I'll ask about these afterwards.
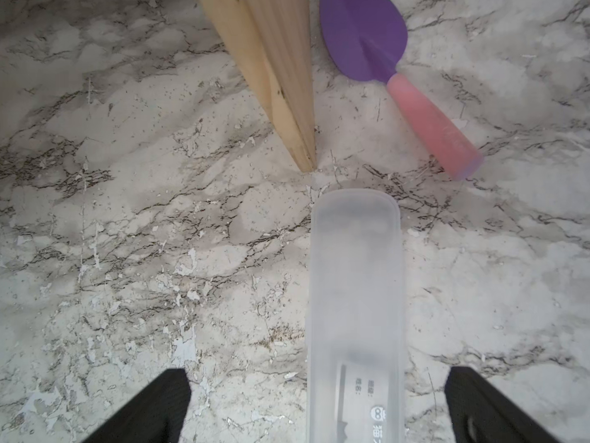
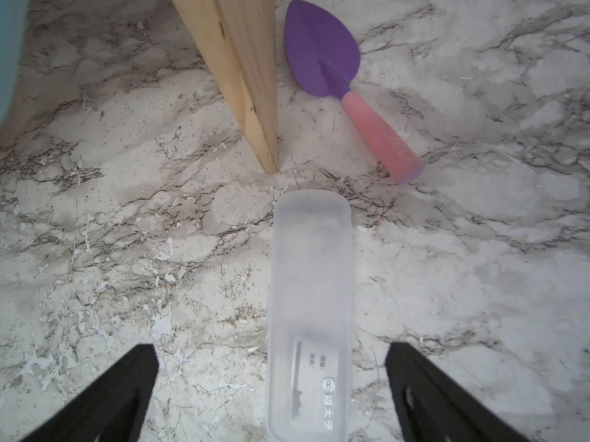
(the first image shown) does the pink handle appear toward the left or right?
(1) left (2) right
(2) right

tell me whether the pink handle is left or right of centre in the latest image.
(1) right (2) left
(1) right

